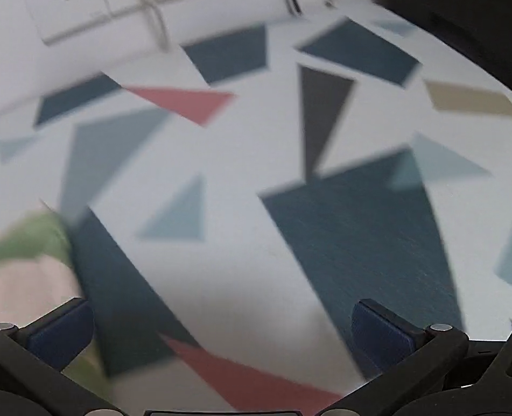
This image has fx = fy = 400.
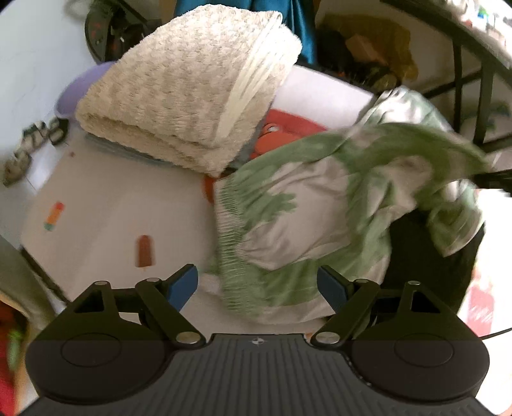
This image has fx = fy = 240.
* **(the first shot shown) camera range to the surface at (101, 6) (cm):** 39.4
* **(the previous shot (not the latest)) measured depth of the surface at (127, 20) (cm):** 42.0
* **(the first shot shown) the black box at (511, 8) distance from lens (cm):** 29.3
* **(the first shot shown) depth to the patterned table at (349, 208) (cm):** 25.1
